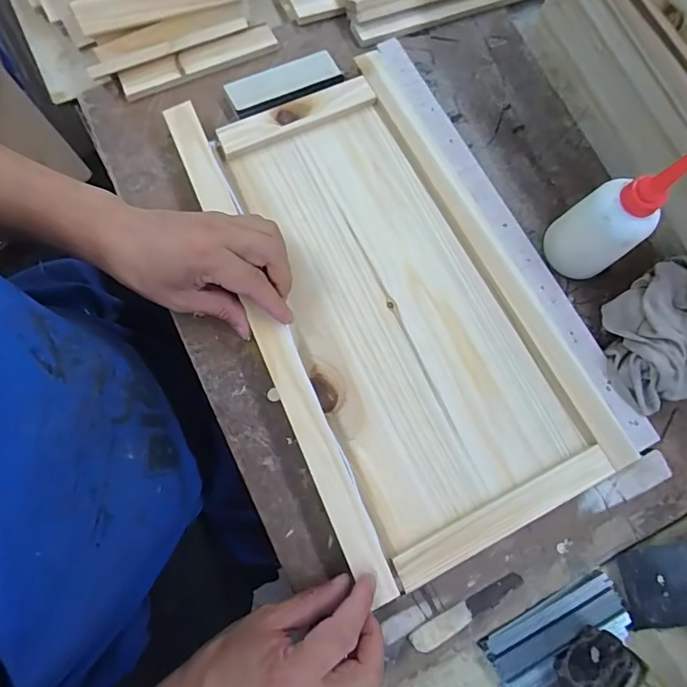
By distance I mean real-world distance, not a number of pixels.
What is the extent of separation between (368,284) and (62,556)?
30.5 centimetres

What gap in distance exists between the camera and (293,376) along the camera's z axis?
398 millimetres

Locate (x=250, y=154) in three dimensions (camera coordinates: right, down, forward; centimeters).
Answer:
(-8.7, -17.7, 44.9)

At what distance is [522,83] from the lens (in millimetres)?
511

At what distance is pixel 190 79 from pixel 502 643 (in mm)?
579

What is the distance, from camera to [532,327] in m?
0.44

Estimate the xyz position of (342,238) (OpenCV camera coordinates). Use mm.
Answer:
(-1, -98, 447)

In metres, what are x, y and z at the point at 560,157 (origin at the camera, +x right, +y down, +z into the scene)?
(0.221, -0.190, 0.490)

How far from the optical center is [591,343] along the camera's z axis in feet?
1.43

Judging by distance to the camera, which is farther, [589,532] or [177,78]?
[177,78]

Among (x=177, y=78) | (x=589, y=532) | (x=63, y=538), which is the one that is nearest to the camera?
(x=63, y=538)

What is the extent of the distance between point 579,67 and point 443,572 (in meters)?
0.52

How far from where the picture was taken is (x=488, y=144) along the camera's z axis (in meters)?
0.49

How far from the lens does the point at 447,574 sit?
381mm

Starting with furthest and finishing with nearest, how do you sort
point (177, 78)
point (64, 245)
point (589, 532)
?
point (177, 78)
point (589, 532)
point (64, 245)

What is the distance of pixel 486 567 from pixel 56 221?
0.42m

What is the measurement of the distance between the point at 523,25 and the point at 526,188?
0.688 ft

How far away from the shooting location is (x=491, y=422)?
0.42m

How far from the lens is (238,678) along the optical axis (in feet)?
1.00

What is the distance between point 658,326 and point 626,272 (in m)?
0.10

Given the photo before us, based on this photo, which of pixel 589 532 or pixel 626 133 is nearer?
pixel 589 532

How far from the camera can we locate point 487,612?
1.290 feet
